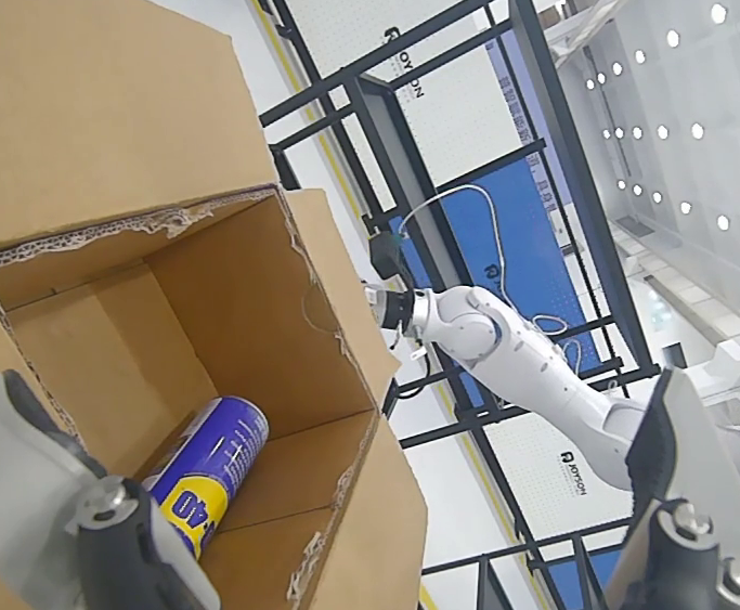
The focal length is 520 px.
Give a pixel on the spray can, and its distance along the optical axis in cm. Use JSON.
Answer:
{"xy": [212, 478], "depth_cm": 37.2}

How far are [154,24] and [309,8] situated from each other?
310.8 cm

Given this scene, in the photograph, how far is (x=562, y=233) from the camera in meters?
3.129

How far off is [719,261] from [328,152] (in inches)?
191.81

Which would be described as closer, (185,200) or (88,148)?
(88,148)

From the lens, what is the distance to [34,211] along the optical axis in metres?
0.212

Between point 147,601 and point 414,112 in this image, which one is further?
point 414,112

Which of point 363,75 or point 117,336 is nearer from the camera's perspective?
point 117,336

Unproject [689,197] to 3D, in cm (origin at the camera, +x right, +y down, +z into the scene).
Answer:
(366.5, -124.5, 575.8)

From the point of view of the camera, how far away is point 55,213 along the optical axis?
0.728 ft

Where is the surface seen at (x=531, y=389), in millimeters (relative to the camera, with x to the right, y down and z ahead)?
(225, 117, 704)

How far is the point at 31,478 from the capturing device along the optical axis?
0.280ft

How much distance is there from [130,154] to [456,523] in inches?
116.06

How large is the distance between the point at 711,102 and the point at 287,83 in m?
4.447

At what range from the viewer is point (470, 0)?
913 millimetres

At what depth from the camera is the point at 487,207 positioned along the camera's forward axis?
3.115m

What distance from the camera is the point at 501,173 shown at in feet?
9.952

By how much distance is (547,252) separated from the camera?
3.092m

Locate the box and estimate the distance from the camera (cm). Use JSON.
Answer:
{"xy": [68, 94], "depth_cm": 24.8}
